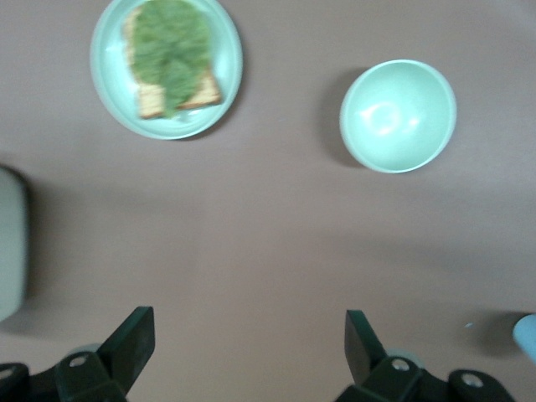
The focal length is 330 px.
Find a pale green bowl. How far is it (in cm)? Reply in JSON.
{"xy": [399, 106], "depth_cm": 43.0}
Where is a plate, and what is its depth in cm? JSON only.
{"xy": [115, 87], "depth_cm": 44.6}
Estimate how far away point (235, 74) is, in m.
0.428
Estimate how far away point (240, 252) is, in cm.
49.8
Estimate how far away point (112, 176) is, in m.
0.487
